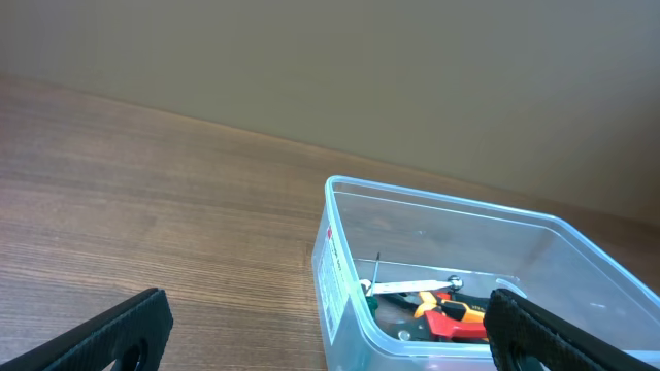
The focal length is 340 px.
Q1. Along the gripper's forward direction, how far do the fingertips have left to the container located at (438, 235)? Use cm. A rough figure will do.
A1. Roughly 25 cm

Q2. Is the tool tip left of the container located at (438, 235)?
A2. Yes

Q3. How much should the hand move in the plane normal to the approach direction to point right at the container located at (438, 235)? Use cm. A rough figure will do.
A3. Right: 12 cm and down: 15 cm

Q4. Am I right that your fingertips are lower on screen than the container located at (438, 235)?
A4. Yes

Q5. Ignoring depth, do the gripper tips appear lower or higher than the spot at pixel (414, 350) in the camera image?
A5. Higher

